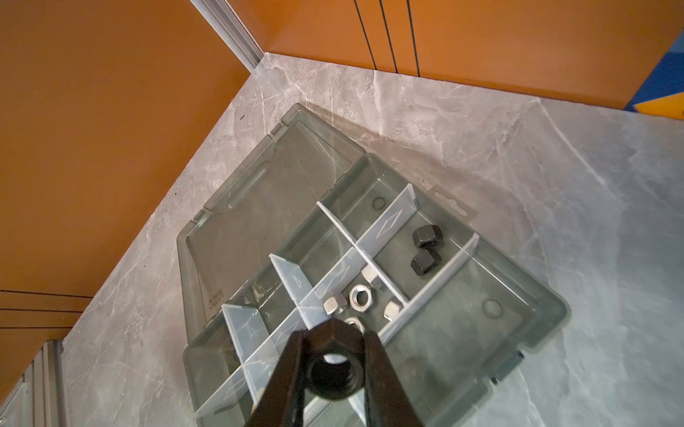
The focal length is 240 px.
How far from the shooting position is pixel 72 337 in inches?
18.40

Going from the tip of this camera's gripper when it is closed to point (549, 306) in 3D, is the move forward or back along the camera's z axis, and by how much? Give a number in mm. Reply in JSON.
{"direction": "forward", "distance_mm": 60}

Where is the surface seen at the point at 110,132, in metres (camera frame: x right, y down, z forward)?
(-0.411, -0.128, 0.440)

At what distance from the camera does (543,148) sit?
229 millimetres

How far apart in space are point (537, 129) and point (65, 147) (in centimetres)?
68.4

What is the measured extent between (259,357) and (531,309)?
0.238 meters

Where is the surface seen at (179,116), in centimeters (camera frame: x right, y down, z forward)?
(-32.3, -17.7, 50.2)

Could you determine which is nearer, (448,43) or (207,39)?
(448,43)

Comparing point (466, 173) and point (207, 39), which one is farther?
point (207, 39)

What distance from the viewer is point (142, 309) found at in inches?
15.94

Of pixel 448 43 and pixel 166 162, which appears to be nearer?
pixel 448 43

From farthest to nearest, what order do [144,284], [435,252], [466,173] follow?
[144,284]
[466,173]
[435,252]

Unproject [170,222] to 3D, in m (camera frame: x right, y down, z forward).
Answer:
(-0.315, 0.028, 0.460)

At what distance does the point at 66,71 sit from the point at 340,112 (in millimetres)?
438

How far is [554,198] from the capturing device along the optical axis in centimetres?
21.1

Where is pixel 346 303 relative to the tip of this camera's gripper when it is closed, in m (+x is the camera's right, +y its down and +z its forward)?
(0.014, 0.042, 0.150)

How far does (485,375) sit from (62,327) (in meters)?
0.781

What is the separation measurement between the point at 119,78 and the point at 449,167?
557 millimetres

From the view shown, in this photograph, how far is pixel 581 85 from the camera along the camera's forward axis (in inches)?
8.61

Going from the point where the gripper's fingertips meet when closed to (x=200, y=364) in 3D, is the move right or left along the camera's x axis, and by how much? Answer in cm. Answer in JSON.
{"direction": "left", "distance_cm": 15.0}

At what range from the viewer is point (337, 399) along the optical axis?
0.281 ft

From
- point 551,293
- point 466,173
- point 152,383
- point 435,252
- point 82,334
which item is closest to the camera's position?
point 551,293

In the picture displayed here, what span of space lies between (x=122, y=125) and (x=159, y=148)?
6.7cm

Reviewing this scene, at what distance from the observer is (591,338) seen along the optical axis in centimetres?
17.2

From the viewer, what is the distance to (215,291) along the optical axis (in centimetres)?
34.4

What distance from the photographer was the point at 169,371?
331 millimetres

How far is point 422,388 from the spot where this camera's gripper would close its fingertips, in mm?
161
